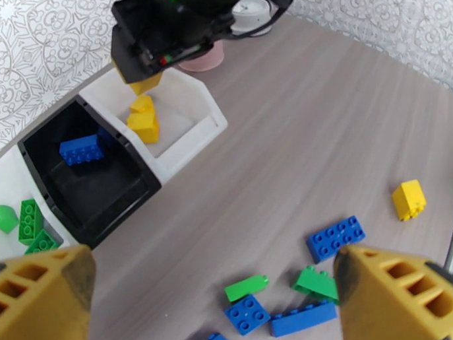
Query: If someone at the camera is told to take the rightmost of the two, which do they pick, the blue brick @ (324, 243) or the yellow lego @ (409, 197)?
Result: The yellow lego
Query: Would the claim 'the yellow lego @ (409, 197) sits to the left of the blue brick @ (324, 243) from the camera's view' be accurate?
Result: No
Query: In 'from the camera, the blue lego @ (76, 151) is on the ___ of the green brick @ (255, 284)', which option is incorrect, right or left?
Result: Right
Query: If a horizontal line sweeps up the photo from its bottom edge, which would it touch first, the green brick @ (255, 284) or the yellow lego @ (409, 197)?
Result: The green brick
